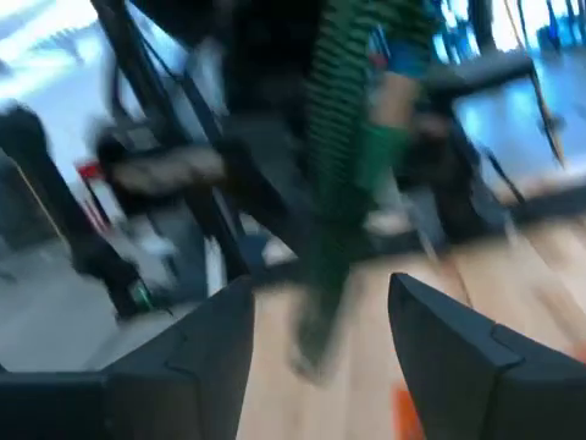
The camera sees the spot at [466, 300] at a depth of 46cm.
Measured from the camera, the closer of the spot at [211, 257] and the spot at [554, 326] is the spot at [554, 326].
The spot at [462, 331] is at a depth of 7cm.
